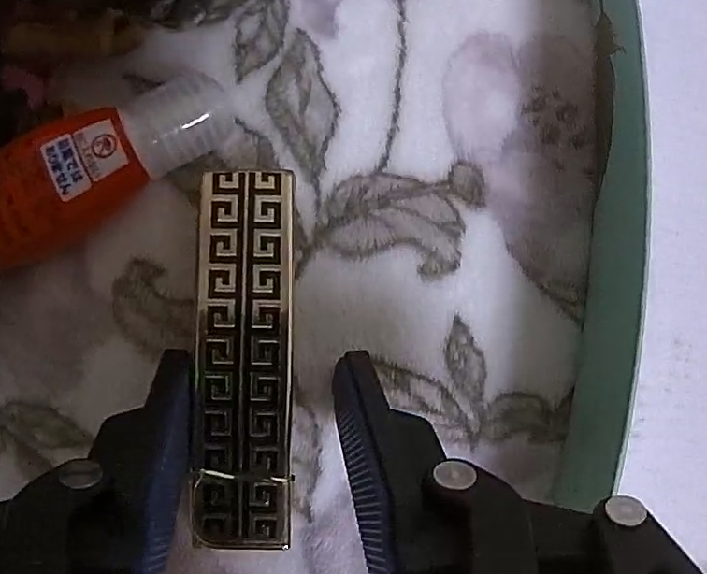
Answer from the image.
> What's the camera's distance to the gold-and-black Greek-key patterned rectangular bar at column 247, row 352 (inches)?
It's about 4.5 inches away.
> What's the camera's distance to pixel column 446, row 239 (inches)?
It's about 5.4 inches away.
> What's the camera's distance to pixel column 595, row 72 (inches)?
It's about 5.8 inches away.
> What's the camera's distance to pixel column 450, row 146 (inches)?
It's about 5.5 inches away.
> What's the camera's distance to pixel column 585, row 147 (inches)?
It's about 5.7 inches away.
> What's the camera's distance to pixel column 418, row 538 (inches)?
It's about 2.9 inches away.
